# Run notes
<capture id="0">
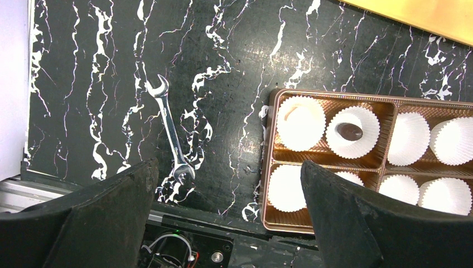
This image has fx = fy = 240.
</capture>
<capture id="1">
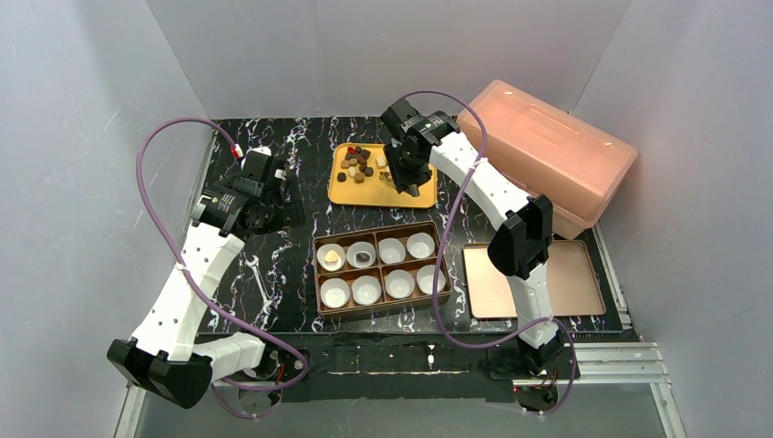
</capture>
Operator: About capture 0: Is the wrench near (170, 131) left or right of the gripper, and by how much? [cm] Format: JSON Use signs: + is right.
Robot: {"right_cm": -9.4}
